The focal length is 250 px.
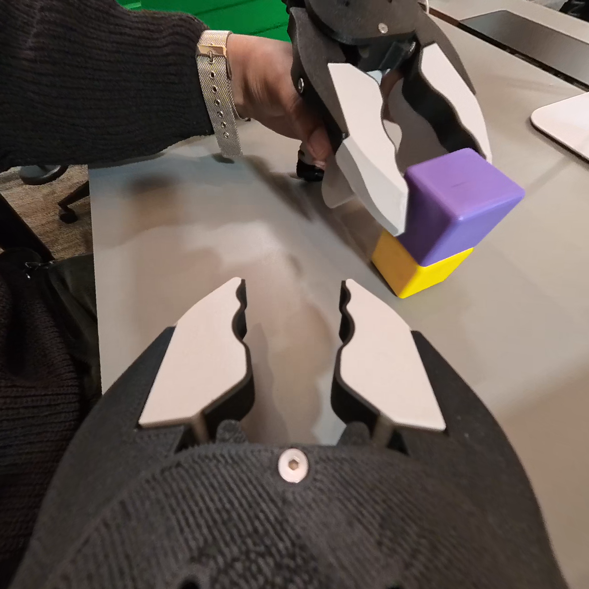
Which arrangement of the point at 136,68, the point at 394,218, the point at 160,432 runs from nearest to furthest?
the point at 160,432, the point at 394,218, the point at 136,68

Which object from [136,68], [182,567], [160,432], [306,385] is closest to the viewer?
[182,567]

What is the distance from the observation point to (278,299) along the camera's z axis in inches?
7.50

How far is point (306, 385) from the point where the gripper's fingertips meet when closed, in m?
0.07

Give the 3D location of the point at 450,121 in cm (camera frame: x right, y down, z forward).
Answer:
(9.2, -10.2, 14.5)

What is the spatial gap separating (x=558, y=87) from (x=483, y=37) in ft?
0.57

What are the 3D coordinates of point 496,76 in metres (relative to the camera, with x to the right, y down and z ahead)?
(0.268, -0.290, 0.328)

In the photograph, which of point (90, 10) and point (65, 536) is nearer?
point (65, 536)

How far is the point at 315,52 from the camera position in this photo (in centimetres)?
12.5

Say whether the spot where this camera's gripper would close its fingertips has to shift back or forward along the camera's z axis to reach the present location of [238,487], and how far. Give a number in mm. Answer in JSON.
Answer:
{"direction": "back", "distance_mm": 99}

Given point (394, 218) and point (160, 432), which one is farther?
point (394, 218)

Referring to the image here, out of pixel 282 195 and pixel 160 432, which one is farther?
pixel 282 195

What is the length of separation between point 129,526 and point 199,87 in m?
0.26

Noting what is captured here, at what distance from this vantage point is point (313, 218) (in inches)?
8.94

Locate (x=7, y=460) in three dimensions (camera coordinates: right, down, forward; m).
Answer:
(-0.176, 0.102, 0.152)

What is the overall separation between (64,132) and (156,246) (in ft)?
0.37

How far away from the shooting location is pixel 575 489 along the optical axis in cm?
13.1

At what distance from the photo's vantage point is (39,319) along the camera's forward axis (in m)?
0.21

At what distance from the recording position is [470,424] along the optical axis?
0.06 m

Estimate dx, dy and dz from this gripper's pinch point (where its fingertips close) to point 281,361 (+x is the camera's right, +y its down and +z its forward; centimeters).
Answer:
(-0.9, 5.3, 2.3)

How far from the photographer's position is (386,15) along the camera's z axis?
135mm

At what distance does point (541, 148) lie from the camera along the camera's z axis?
259 millimetres

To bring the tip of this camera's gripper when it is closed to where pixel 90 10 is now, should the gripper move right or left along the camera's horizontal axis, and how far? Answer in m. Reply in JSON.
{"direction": "left", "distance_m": 0.139}

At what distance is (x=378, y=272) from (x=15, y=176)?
6.963 ft

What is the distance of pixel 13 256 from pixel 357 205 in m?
0.39

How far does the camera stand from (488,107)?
0.30 m

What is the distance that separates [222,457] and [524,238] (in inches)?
10.69
